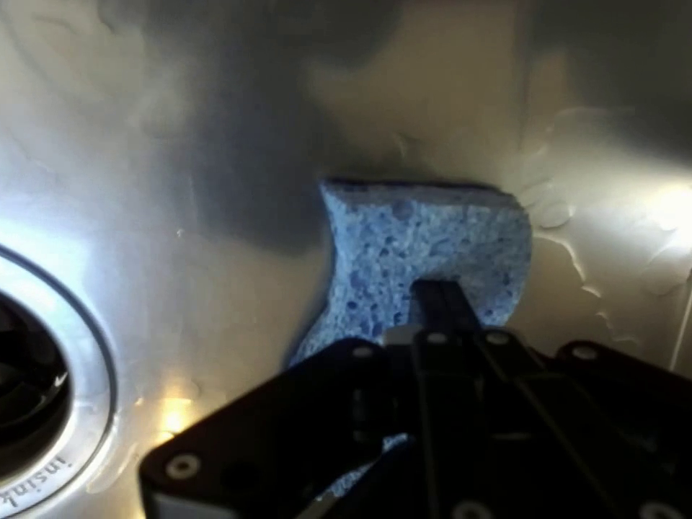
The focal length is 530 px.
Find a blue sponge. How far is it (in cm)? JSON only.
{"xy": [428, 242], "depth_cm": 16.5}
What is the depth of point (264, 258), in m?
0.169
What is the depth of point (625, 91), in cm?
17.1
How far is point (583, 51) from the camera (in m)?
0.163
